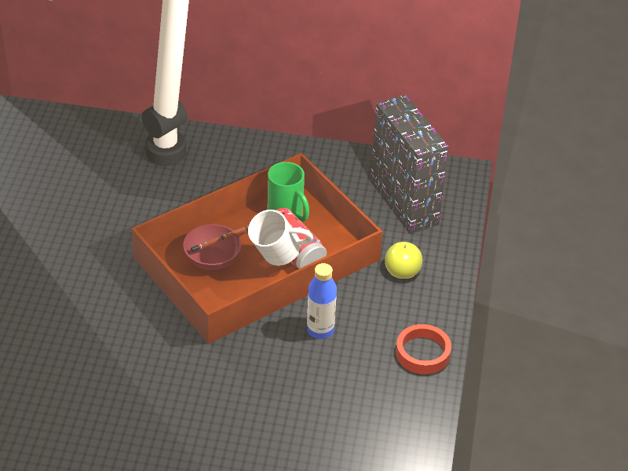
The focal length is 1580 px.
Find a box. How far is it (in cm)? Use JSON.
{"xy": [408, 163], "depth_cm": 291.9}
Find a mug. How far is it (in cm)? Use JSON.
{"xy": [276, 237], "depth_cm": 290.5}
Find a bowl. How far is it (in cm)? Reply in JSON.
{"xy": [213, 251], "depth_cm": 295.1}
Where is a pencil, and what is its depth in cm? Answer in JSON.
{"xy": [219, 239], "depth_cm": 291.8}
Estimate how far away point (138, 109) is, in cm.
347.9
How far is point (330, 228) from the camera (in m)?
3.012
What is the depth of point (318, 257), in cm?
290.6
